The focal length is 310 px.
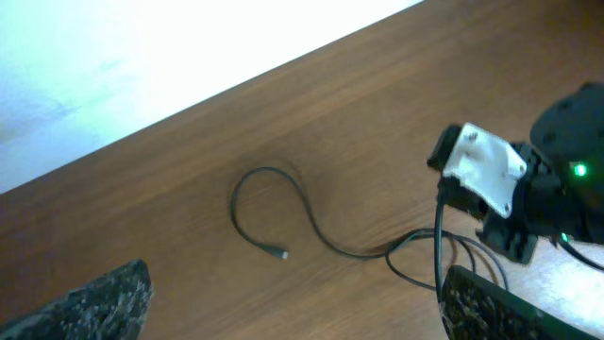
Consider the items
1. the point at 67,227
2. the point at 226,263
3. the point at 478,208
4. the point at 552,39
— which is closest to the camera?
the point at 478,208

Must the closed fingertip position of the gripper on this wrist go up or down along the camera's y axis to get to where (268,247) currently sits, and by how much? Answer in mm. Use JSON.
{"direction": "down", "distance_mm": 98}

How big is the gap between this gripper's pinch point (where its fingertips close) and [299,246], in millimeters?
436

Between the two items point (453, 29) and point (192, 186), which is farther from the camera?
point (453, 29)

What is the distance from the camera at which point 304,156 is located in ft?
1.88

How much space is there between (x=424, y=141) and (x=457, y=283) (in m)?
0.51

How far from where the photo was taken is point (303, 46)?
622mm

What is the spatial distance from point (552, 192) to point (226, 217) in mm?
458

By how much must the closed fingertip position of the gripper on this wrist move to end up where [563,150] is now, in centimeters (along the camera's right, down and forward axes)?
(15.6, -4.6, 8.5)

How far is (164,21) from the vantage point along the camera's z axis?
0.44 m

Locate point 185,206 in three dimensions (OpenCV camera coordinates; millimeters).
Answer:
(-214, 65, 559)

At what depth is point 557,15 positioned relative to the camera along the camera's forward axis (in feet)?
2.06

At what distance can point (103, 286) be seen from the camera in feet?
0.24

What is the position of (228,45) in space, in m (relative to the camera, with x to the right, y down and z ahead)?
(-0.129, -0.218, 0.533)

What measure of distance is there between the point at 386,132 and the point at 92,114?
52.3 cm

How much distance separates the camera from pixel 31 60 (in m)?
0.40

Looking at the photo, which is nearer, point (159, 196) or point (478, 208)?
point (478, 208)

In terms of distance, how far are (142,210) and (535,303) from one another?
674 mm

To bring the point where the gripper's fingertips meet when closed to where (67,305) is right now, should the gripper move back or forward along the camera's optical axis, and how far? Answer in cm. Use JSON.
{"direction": "back", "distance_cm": 3.1}

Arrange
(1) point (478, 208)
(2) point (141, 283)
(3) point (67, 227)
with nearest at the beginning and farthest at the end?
(2) point (141, 283) → (1) point (478, 208) → (3) point (67, 227)

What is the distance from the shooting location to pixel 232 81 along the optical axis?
24.34 inches

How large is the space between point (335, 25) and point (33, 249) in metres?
0.71

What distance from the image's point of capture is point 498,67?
0.60 meters

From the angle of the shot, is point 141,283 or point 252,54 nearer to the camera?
point 141,283

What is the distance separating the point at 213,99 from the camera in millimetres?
626

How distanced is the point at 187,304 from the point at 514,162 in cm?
50.1

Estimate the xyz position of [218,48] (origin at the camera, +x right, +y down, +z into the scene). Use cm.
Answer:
(-14.6, -21.1, 52.9)
